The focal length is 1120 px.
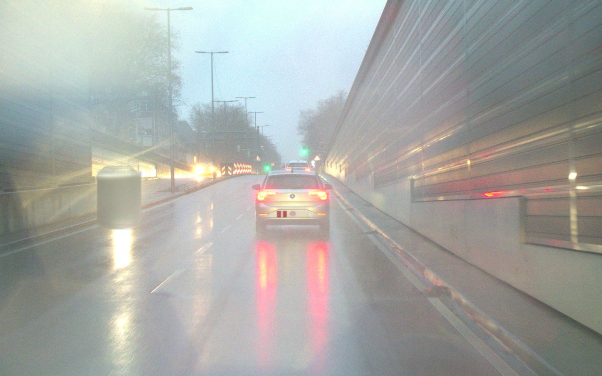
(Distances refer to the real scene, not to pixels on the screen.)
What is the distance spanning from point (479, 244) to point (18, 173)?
11.1m

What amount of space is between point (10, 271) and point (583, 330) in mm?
14295

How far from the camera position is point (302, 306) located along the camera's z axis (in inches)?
971

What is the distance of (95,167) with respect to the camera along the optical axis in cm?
3098

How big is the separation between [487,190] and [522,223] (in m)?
2.61

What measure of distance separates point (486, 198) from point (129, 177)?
37.3 metres

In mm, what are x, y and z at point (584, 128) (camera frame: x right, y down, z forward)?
(2458, -515, 9745)

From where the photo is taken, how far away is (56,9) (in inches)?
1048

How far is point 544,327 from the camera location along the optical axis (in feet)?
36.4

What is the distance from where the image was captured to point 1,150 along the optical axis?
21625 mm

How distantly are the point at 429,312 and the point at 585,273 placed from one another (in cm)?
270

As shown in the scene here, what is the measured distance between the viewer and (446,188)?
65.0ft

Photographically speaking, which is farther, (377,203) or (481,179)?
(377,203)

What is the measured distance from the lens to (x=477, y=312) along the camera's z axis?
39.0ft

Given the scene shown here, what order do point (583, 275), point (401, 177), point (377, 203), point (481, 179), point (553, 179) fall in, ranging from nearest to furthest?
point (583, 275) < point (553, 179) < point (481, 179) < point (401, 177) < point (377, 203)

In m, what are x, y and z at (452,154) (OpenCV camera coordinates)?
(2.48, -0.55, 18.39)

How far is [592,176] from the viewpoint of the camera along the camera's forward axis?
30.8 feet

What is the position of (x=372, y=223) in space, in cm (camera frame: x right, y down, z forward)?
(187, 93, 2923)

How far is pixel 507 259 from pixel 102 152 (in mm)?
20497

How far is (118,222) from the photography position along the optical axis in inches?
1163

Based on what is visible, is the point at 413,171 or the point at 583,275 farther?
the point at 413,171

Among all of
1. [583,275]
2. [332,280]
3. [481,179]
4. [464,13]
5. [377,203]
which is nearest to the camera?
[583,275]

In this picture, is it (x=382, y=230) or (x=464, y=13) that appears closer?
(x=464, y=13)
